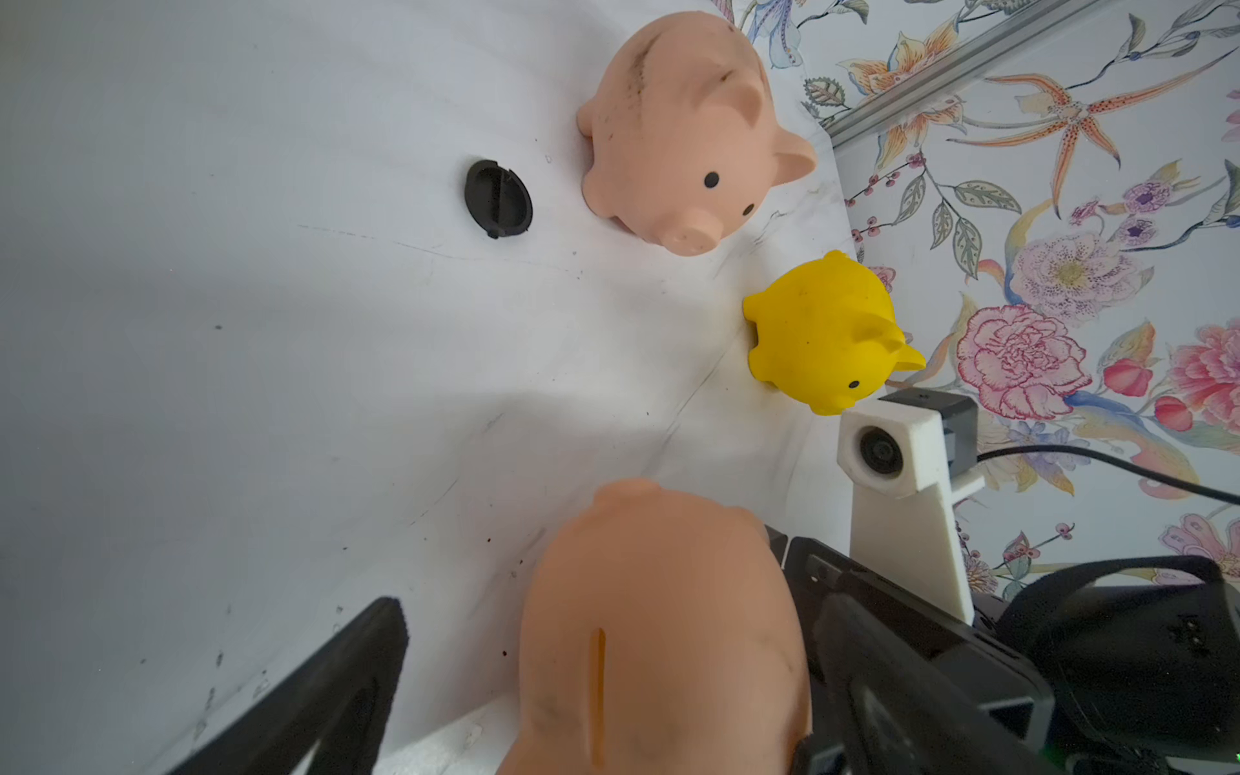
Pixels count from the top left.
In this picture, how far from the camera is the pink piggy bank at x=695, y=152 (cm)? 20.7 cm
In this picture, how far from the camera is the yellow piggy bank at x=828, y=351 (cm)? 31.4 cm
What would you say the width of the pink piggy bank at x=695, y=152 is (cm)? 10.8 cm
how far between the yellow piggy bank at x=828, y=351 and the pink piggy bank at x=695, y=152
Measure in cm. 17.8 cm
